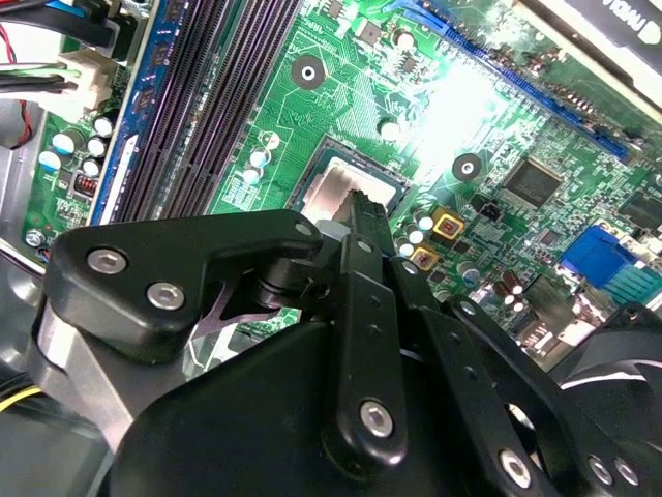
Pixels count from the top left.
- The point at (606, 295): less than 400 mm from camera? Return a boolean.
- True
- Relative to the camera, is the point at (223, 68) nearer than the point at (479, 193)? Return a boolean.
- True
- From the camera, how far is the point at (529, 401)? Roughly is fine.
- Approximately 99 mm.
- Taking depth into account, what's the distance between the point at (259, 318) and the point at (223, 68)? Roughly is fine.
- My estimate is 92 mm.
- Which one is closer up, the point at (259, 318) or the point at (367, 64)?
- That would be the point at (259, 318).
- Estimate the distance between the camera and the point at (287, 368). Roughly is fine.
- It's about 73 mm away.
